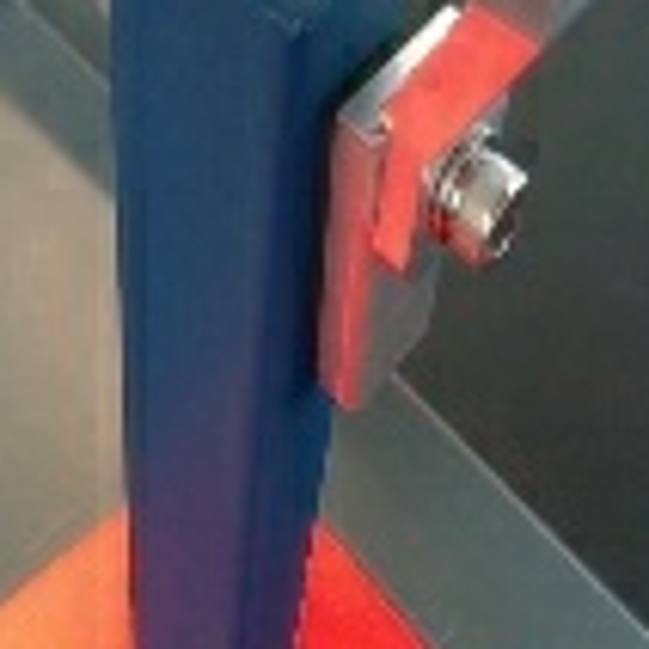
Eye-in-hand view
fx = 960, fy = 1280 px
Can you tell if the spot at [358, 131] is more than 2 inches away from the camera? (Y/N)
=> Y
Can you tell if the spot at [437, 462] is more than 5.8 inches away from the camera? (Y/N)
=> Y
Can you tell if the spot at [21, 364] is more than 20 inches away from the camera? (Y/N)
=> N
